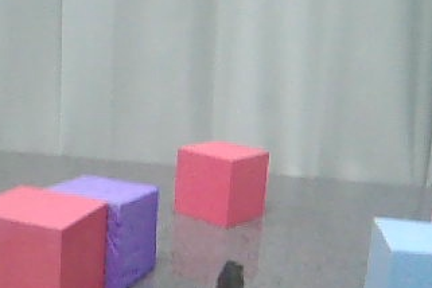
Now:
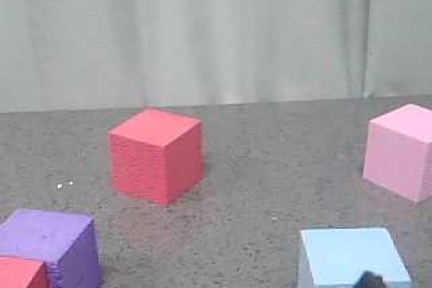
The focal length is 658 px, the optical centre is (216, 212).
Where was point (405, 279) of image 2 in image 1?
out of view
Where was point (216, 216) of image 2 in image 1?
[275, 239]
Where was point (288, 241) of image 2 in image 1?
[351, 265]
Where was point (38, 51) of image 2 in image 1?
[116, 101]
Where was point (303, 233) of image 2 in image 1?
[377, 222]
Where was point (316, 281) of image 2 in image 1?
[394, 248]
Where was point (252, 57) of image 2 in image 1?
[319, 132]
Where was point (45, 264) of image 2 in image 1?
[107, 205]
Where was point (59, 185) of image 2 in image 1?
hidden
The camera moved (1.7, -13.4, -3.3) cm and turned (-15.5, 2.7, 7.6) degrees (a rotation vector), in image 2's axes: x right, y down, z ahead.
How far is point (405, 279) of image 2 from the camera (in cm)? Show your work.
Match in image 1: out of view, so can't triangulate
Estimated depth ≈ 40.2 cm
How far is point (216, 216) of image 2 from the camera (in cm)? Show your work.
Match in image 1: (275, 239)
Lens distortion: small
With the camera's turn undone = (275, 239) rotated by (15.5, -2.7, -7.6) degrees = (236, 53)
Parallax in y = 53 − 216 = -163 px
Pixels from centre = 53 − 212 = -159 px
Depth = (focal length × move down − pixels from centre × move ahead) ÷ parallax = (658 × (-13.4) − (-159) × (-3.3)) ÷ (-163) = (-8817.2 − 524.7) ÷ (-163) = -9341.9 ÷ (-163) = 57.3 cm
